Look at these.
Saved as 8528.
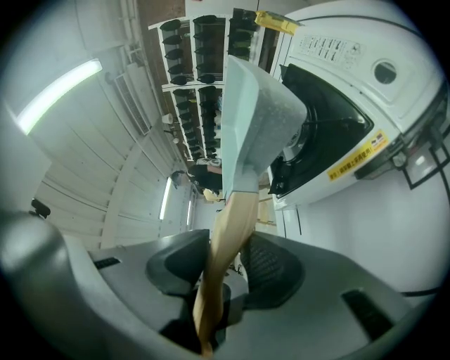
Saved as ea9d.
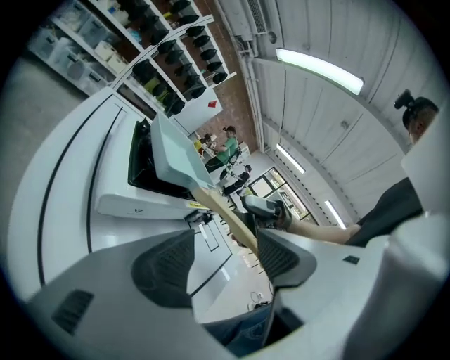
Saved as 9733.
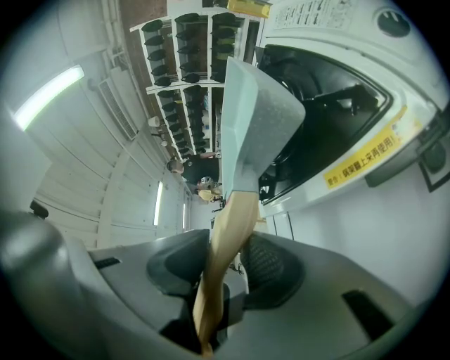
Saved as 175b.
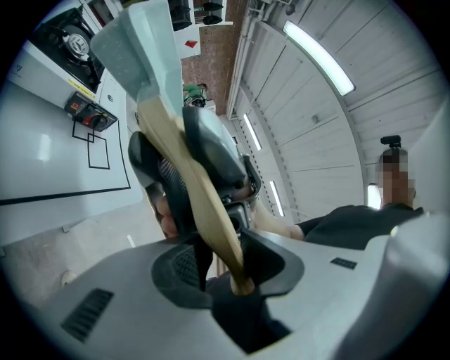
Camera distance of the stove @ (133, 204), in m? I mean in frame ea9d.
0.11 metres

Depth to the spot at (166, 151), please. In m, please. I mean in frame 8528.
3.03 metres

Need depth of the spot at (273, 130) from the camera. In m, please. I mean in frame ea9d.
3.02 metres

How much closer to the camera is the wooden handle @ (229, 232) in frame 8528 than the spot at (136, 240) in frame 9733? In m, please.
1.67 metres

